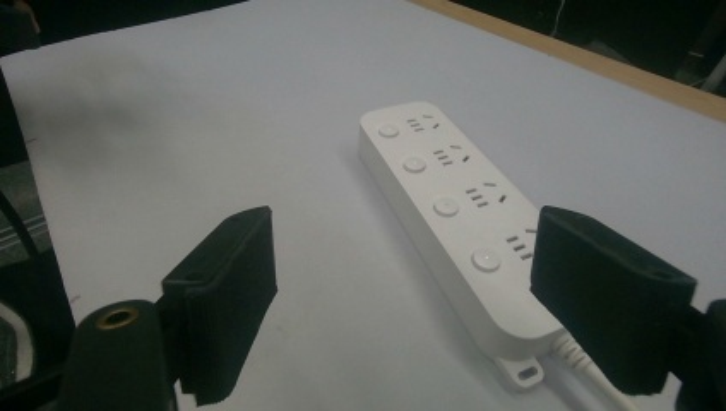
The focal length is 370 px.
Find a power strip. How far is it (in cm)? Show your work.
Pixel: (468, 216)
Endpoints: (426, 264), (528, 201)
Size in pixels = √((528 − 426)² + (264 − 201)²) = 120 px
True size ≈ 7.3 cm
Distance = focal length × true size / size in pixels = 370 × 7.3 / 120 = 22.5 cm
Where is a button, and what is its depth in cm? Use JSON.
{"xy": [485, 259], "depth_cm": 19.5}
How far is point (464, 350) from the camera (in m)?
0.197
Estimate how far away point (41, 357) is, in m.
0.256
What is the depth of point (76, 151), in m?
0.308
